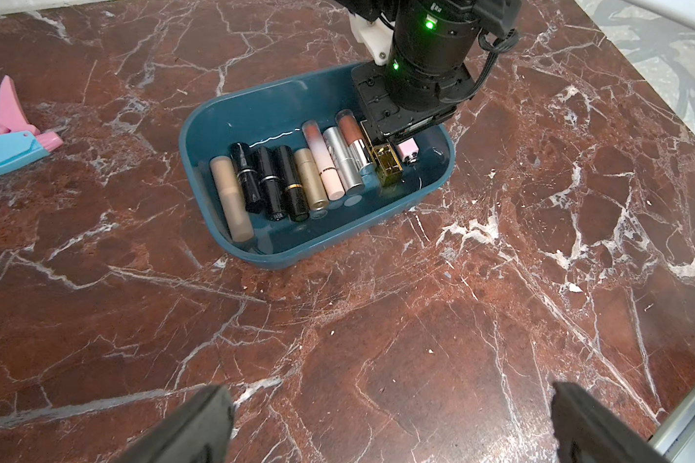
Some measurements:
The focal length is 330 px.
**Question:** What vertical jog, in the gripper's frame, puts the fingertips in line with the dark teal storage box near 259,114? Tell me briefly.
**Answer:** Target offset 1.9 cm up.

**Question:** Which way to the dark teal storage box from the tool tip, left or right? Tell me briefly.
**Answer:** Left, that's it.

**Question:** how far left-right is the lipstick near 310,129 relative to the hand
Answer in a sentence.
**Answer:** That's 8.8 cm to the left.

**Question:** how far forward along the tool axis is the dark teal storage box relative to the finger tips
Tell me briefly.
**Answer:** 29.1 cm more.

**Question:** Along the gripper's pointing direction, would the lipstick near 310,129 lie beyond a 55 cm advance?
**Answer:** no

